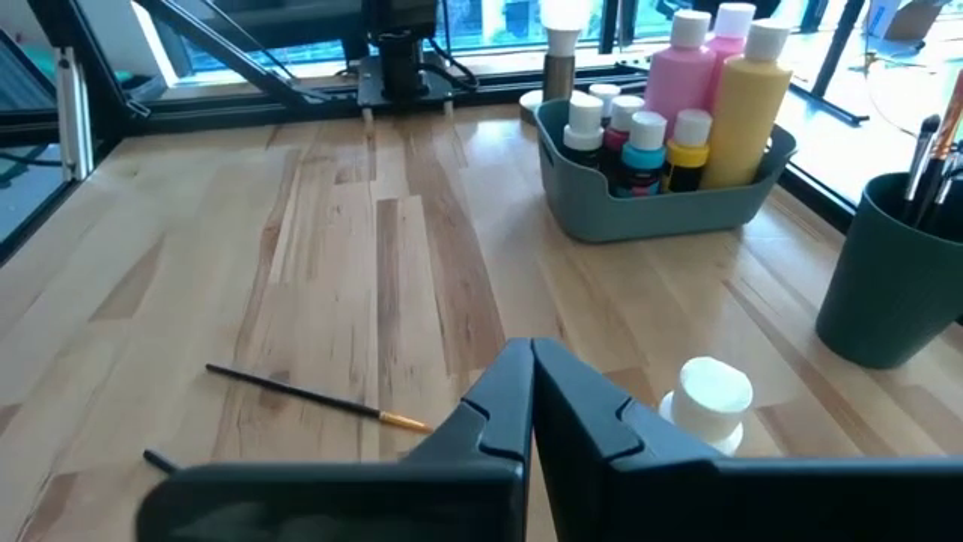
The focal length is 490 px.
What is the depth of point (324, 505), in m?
0.035
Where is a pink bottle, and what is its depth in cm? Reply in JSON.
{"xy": [685, 79], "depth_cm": 38.4}
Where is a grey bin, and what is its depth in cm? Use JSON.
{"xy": [661, 204], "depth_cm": 39.2}
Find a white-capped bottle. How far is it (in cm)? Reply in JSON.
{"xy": [707, 399], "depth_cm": 18.3}
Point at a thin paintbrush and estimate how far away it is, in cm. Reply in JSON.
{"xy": [315, 398], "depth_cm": 30.3}
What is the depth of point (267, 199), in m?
0.492
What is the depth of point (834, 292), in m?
0.320
